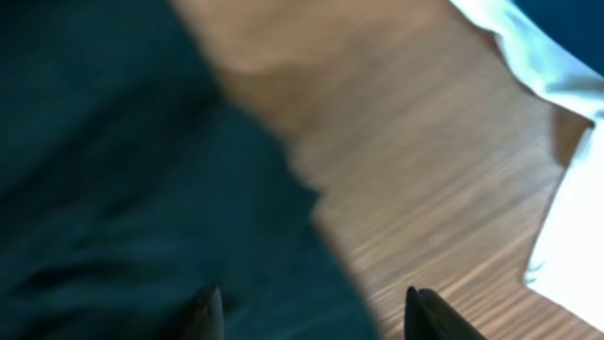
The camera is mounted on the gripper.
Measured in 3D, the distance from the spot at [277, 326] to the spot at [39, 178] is fourteen centimetres.
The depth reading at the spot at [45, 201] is twenty-four centimetres.
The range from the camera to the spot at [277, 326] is twenty-six centimetres.
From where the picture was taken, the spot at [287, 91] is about twenty-three centimetres away.
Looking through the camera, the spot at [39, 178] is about twenty-four centimetres away.
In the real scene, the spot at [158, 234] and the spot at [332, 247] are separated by nine centimetres, point to point.
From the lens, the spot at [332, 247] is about twenty-five centimetres away.
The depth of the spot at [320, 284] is twenty-five centimetres.
